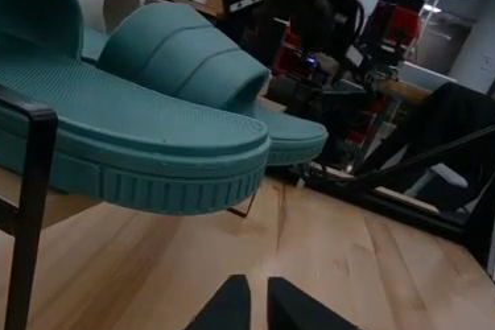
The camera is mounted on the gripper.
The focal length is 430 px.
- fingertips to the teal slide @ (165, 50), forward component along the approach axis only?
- Something like 17.2 cm.
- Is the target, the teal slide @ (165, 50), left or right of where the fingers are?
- Should be left.
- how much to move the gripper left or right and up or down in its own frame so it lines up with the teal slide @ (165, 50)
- It's 4.2 cm left and 6.6 cm up in the gripper's frame.
